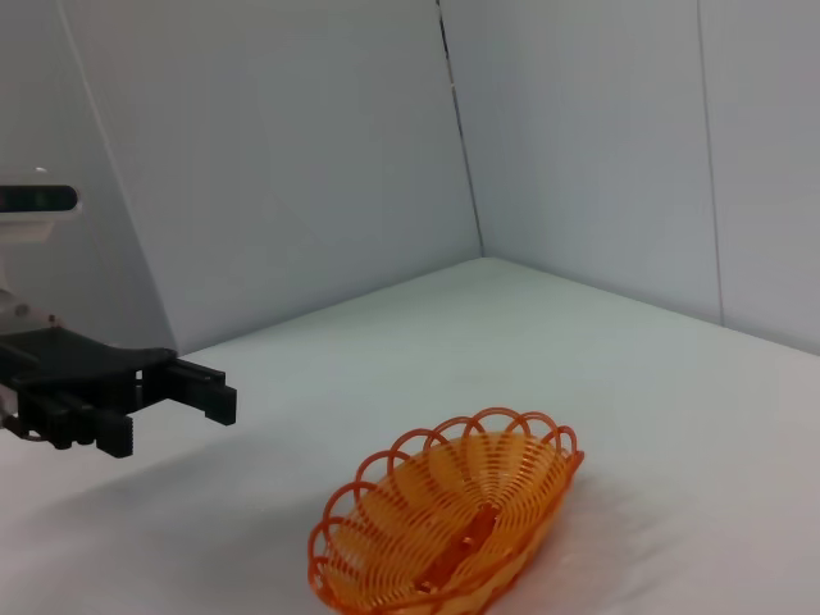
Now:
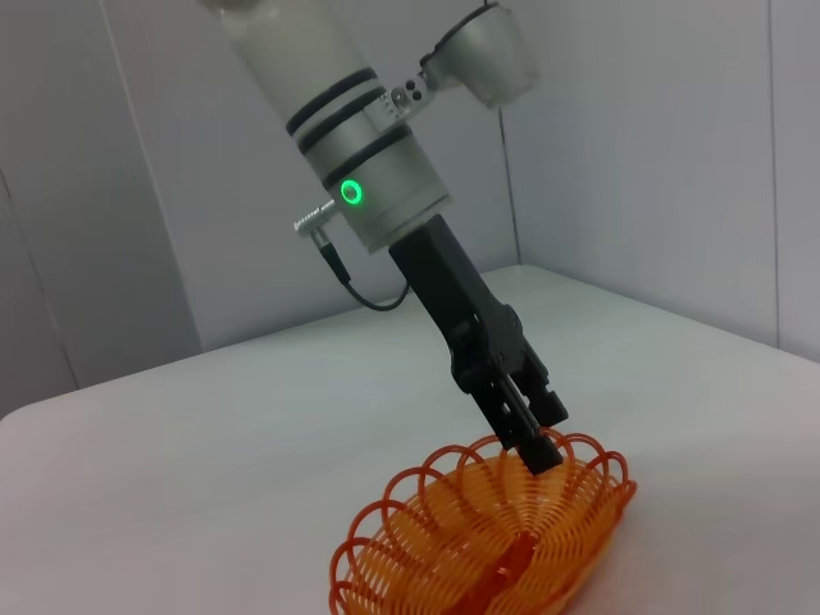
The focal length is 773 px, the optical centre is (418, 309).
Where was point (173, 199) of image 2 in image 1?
[144, 207]
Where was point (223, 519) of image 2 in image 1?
[207, 510]
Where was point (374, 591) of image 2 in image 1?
[350, 564]
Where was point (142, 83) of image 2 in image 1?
[109, 97]
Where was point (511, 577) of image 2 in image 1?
[475, 545]
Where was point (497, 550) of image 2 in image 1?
[462, 522]
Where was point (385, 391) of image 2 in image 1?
[357, 383]
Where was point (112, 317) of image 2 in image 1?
[88, 325]
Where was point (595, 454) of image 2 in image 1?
[548, 429]
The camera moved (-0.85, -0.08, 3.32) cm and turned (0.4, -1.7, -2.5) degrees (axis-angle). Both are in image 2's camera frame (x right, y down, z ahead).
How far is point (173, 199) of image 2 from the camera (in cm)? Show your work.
Same point in image 1: (144, 207)
Lens distortion: small
Without the rotation = (144, 207) rotated by (-0.4, 1.7, 2.5) degrees = (174, 202)
Shift in y = 202 − 199 = 3 px, too small to triangulate
Depth ≈ 80.8 cm
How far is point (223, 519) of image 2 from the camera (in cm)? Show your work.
Same point in image 1: (207, 510)
Lens distortion: small
Without the rotation = (207, 510) rotated by (-0.4, 1.7, 2.5) degrees = (222, 505)
Shift in y = 505 − 519 = -14 px
Pixels from centre = 505 − 309 = 196 px
Depth = (focal length × move down − pixels from centre × move ahead) / shift = (773 × (-0.08) − 196 × 3.32) / (-14) = (-61.84 − 650.72) / (-14) = -712.56 / (-14) = 50.9 cm
